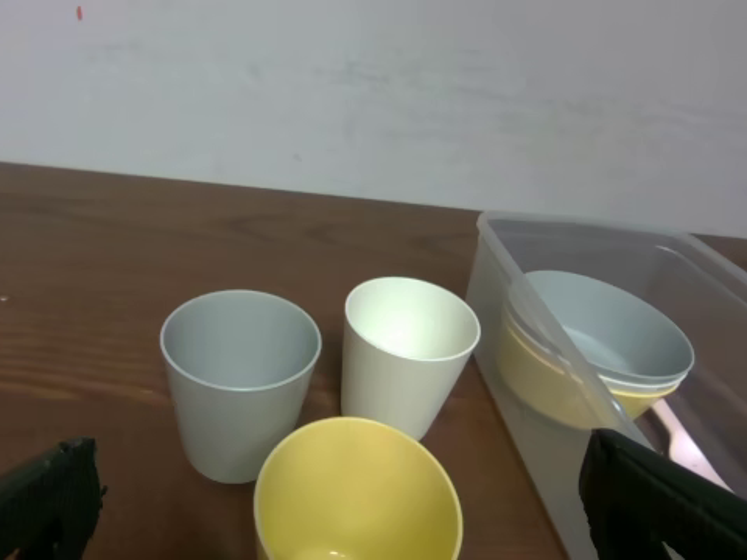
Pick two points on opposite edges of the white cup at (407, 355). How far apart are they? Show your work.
Real size ≈ 6.4 cm
Opposite edges: (345, 334), (460, 373)
Size in pixels = sqrt((460 - 345)^2 + (373 - 334)^2) = 121 px
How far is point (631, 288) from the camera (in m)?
0.410
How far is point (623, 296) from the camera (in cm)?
36.8
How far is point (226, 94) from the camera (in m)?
0.538
